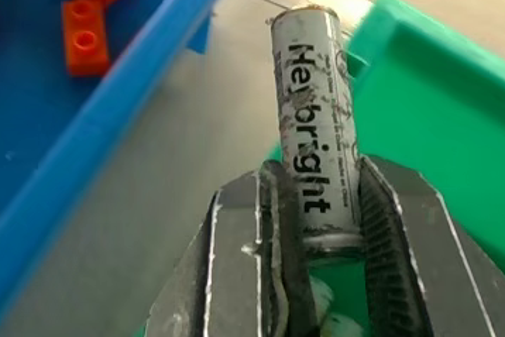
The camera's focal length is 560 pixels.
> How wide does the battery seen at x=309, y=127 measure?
Somewhere near 1.3 cm.
